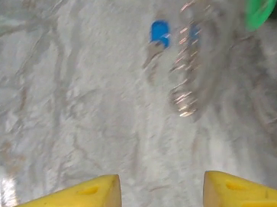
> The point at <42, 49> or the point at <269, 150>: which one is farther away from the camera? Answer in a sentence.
I'd go with the point at <42, 49>.
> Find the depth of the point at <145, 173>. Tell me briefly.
Looks like 27.9 cm.
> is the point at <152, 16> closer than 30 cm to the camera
No
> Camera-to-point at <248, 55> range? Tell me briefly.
About 35.1 cm from the camera.
